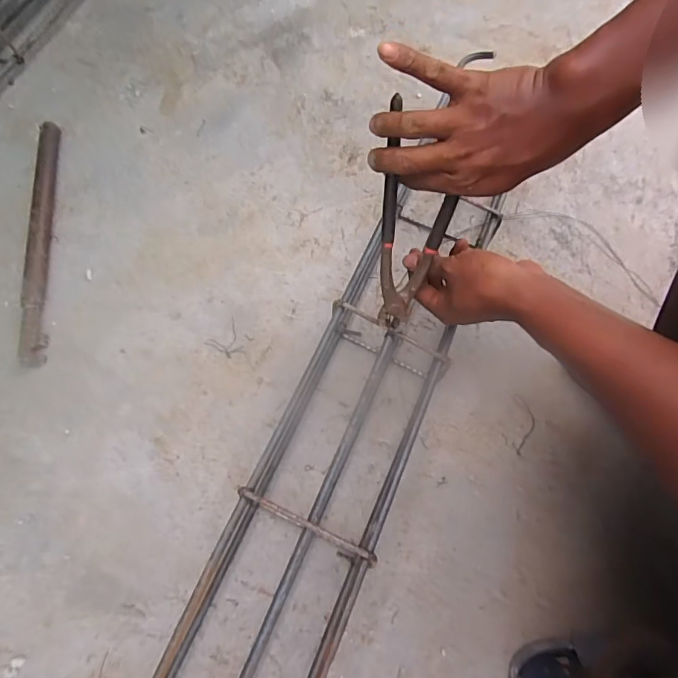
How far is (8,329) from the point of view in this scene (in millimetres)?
601

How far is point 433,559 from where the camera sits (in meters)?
0.489

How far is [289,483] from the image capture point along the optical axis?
0.523 meters

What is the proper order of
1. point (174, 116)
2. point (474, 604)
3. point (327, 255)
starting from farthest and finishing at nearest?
point (174, 116)
point (327, 255)
point (474, 604)

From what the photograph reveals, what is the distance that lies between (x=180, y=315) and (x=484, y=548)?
46.8 centimetres

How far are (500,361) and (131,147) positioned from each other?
0.661 m

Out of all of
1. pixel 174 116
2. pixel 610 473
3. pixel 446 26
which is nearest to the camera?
pixel 610 473

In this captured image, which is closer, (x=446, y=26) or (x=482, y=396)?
(x=482, y=396)

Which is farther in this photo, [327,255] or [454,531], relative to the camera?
[327,255]

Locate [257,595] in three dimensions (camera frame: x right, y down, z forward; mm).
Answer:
(-86, 271, 473)

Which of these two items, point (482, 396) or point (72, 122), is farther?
point (72, 122)

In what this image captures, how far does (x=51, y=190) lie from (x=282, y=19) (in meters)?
0.532

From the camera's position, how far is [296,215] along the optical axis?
0.667 metres

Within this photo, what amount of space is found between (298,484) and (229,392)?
0.466 ft

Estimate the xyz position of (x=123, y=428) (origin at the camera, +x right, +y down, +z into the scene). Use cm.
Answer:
(-26.1, 10.8, 54.8)

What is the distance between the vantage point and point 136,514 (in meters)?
0.508

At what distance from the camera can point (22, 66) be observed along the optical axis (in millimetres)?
798

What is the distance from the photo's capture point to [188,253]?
642mm

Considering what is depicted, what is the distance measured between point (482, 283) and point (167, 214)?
1.601 ft

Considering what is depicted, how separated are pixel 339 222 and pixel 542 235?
0.296 m

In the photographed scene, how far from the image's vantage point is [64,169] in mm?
722

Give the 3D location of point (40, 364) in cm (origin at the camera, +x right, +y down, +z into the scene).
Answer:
(-38.3, 3.3, 58.1)

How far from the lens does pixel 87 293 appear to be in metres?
0.620
